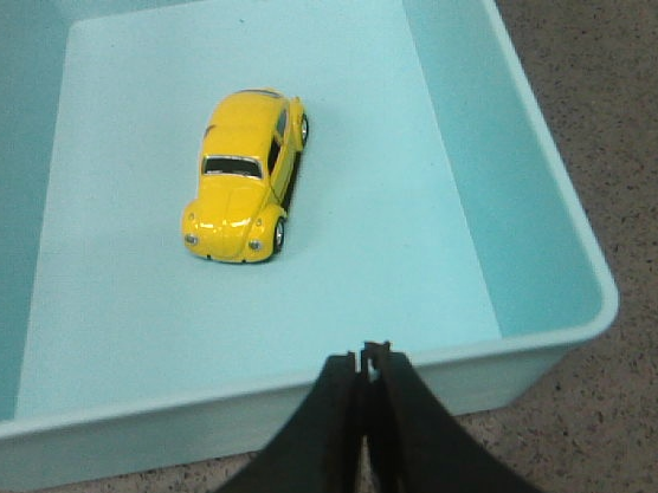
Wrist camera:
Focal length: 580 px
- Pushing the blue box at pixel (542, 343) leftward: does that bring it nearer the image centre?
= yes
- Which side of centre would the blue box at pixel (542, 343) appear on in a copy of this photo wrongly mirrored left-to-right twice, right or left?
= right
